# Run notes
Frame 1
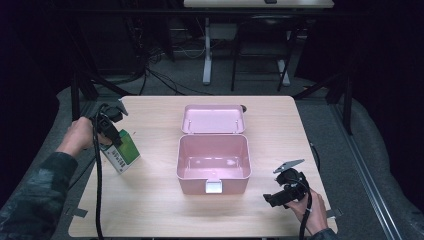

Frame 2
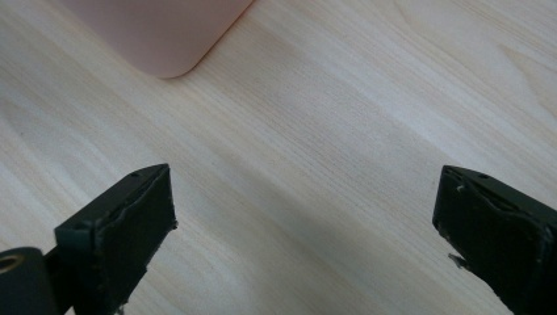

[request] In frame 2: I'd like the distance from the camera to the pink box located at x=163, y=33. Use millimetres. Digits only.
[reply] 159
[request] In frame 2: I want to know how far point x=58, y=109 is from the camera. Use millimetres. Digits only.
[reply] 156
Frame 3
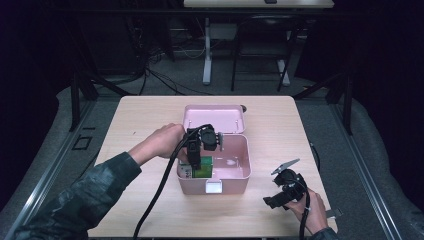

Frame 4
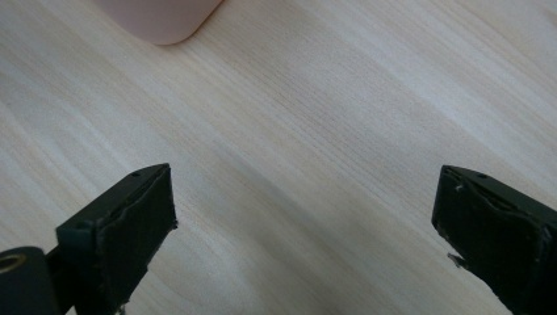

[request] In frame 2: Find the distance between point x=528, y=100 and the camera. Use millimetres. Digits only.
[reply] 149
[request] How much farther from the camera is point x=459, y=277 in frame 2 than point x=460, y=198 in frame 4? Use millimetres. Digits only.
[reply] 57
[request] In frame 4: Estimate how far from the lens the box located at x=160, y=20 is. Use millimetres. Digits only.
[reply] 125
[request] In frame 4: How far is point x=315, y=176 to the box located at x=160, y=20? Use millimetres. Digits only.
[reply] 98
